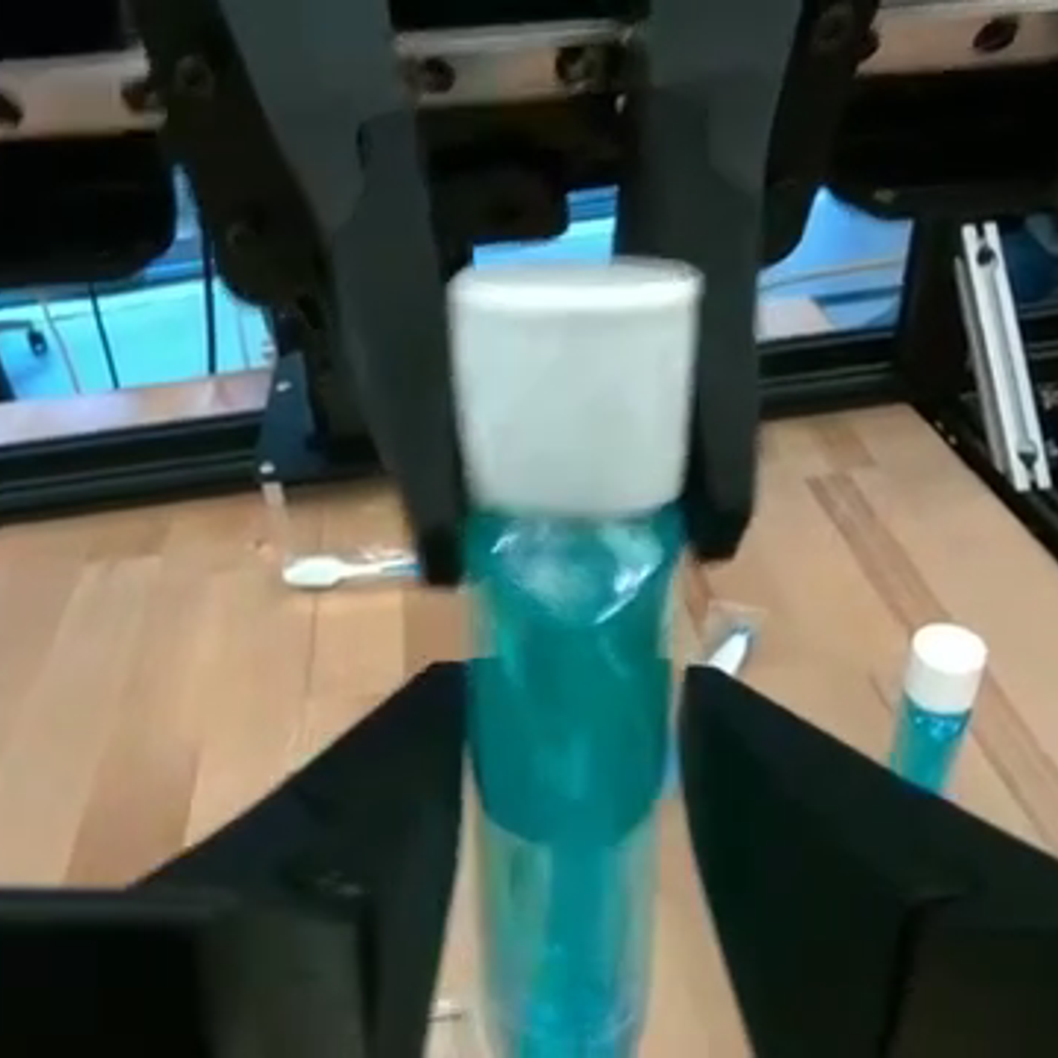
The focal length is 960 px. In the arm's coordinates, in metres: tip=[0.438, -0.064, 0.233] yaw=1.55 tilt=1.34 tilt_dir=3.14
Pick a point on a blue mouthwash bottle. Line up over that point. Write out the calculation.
Blue mouthwash bottle: at (574, 333)
Where the gripper would land: (570, 704)
Offset right in the picture ≈ 0.002 m
Offset up in the picture ≈ -0.004 m
Picture right, in the arm's axes = (cos(yaw), sin(yaw)) = (cos(1.55), sin(1.55)) = (0.021, 1.000)
Picture up, in the arm's axes = (-sin(yaw), cos(yaw)) = (-1.000, 0.021)
Move = offset right * picture right + offset up * picture up = 0.002 * (0.021, 1.000) + (-0.004) * (-1.000, 0.021) = (0.004, 0.002) m
New position = tip + move = (0.438, -0.064) + (0.004, 0.002) = (0.442, -0.062) m
Distance to move = sqrt(0.004^2 + 0.002^2) = 0.004 m
Lined up before moving (within 0.02 m)? 0.004 < 0.02, so yes
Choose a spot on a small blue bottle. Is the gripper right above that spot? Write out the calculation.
Small blue bottle: at (947, 662)
Where the gripper would land: (570, 704)
Offset right in the picture ≈ 0.129 m
Offset up in the picture ≈ 0.153 m
Picture right, in the arm's axes = (cos(yaw), sin(yaw)) = (cos(1.55), sin(1.55)) = (0.021, 1.000)
Picture up, in the arm's axes = (-sin(yaw), cos(yaw)) = (-1.000, 0.021)
Move = offset right * picture right + offset up * picture up = 0.129 * (0.021, 1.000) + 0.153 * (-1.000, 0.021) = (-0.150, 0.132) m
New position = tip + move = (0.438, -0.064) + (-0.150, 0.132) = (0.288, 0.068) m
Distance to move = sqrt((-0.150)^2 + 0.132^2) = 0.200 m
Lined up (within 0.02 m)? 0.200 >= 0.02, so no
